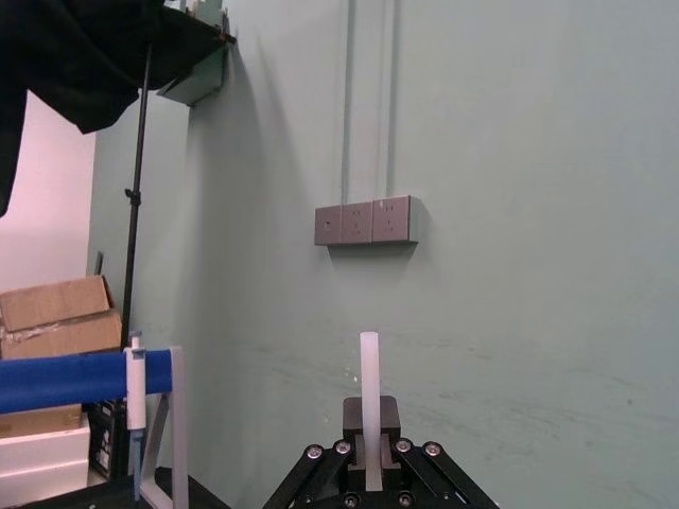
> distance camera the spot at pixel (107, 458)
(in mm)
About 1488mm.
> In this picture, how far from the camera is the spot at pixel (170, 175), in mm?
About 1617mm.
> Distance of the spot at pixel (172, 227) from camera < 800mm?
No.
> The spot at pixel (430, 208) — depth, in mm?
About 792mm.
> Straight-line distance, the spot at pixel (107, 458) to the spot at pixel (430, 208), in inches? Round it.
About 58in.
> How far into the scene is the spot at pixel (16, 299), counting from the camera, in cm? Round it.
About 153cm.
